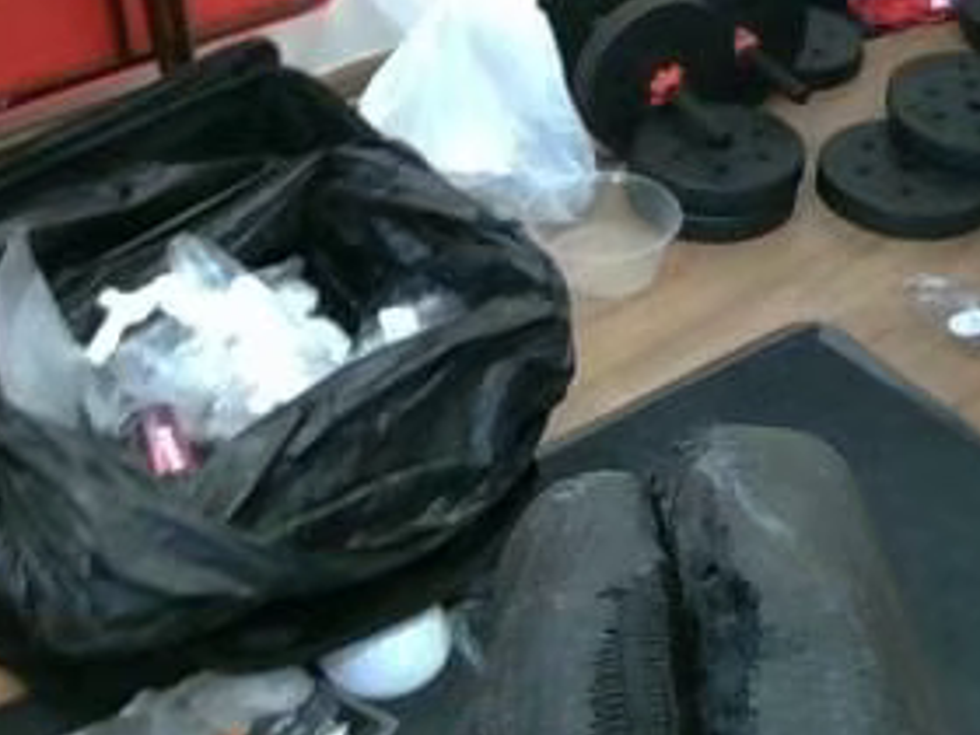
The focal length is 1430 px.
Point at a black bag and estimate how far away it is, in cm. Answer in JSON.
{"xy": [351, 509], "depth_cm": 101.5}
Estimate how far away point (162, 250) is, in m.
1.118
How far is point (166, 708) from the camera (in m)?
1.018
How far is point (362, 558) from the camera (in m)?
0.992
